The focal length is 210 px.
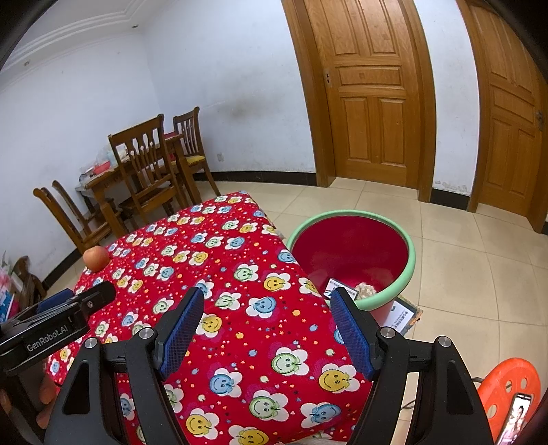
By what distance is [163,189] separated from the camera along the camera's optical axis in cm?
133.9

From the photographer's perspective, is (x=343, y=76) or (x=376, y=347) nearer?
(x=376, y=347)

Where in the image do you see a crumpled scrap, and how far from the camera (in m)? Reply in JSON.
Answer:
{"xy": [366, 290], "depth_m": 0.501}

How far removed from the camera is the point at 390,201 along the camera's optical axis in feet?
4.544

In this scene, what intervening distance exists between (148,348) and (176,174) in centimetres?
170.2

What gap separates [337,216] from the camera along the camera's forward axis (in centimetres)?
44.7

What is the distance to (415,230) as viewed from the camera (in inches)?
42.78

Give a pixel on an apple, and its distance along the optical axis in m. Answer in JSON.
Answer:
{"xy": [95, 257], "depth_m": 0.405}

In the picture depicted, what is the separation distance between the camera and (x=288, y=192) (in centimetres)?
181.2

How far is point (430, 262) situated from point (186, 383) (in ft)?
3.806

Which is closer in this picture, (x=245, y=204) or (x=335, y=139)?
(x=245, y=204)

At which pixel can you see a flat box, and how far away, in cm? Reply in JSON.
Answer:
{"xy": [403, 316], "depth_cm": 44.0}

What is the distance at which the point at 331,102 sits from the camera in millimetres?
1456

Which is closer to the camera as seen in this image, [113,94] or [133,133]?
[133,133]

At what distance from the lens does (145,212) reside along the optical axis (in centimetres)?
121.4

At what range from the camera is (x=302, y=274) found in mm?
297

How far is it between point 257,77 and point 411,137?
1335 millimetres

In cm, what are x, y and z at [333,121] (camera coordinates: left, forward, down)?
(-54.4, 155.5, -96.3)

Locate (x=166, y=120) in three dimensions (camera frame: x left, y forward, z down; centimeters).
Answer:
(136.4, 227.5, -151.0)

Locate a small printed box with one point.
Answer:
(337, 285)

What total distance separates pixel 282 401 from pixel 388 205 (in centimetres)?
151.7

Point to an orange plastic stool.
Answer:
(509, 389)
